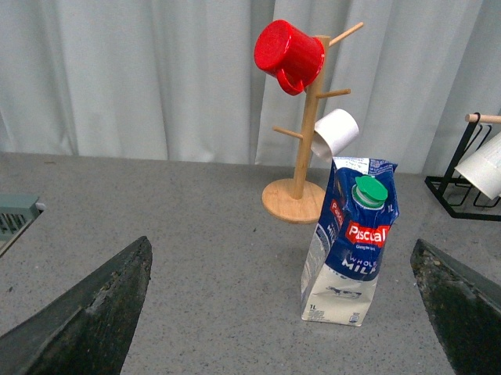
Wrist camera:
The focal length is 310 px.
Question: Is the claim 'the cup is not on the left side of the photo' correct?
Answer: yes

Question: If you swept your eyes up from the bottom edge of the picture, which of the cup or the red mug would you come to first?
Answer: the cup

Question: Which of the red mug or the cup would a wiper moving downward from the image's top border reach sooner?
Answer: the red mug

